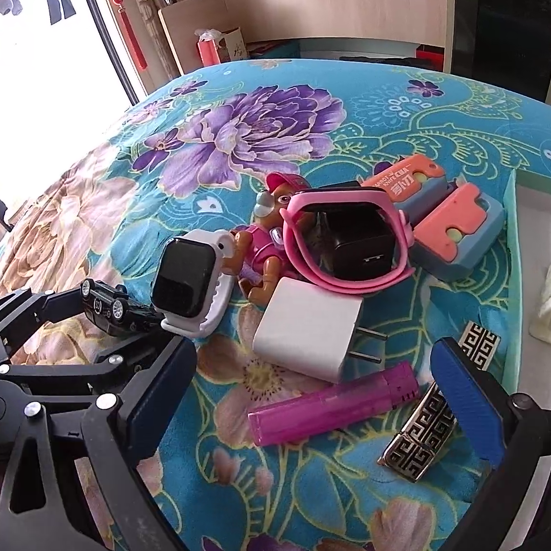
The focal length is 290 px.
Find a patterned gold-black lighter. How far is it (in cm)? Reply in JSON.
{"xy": [414, 448], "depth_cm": 9.8}
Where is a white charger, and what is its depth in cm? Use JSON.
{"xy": [308, 326], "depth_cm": 12.9}
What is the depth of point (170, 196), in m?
0.234
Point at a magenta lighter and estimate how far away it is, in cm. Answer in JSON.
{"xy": [329, 409], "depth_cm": 12.0}
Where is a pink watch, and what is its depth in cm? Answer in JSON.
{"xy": [313, 198], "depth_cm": 13.3}
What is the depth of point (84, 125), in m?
1.175
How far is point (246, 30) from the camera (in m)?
1.281
